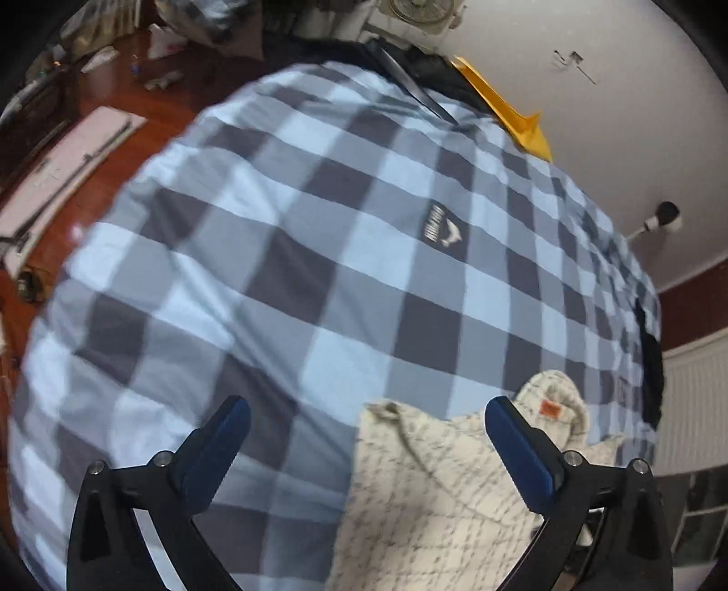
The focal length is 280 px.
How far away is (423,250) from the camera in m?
0.295

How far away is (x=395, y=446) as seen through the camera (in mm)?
198

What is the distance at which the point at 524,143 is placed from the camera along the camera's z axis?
0.488 meters

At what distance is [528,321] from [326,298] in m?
0.261

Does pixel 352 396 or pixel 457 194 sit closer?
pixel 352 396

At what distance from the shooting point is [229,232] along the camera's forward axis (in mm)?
223

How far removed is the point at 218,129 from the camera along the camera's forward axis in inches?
10.05

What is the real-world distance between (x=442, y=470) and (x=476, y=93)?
0.741 metres

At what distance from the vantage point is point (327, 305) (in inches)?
9.33

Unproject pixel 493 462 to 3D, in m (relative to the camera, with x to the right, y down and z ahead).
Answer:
(0.125, 0.148, 0.233)

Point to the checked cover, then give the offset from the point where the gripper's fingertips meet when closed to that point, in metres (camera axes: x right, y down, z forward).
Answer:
(296, 255), offset (-0.065, -0.088, 0.111)

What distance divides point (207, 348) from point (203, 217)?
0.123m

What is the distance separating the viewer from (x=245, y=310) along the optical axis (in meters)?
0.209

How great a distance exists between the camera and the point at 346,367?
0.225m

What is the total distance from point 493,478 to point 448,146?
1.564ft

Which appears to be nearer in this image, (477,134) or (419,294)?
(419,294)

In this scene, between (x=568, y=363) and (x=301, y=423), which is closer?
(x=301, y=423)

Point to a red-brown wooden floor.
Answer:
(150, 105)

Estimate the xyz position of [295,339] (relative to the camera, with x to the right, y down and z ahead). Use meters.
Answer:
(-0.059, 0.020, 0.217)
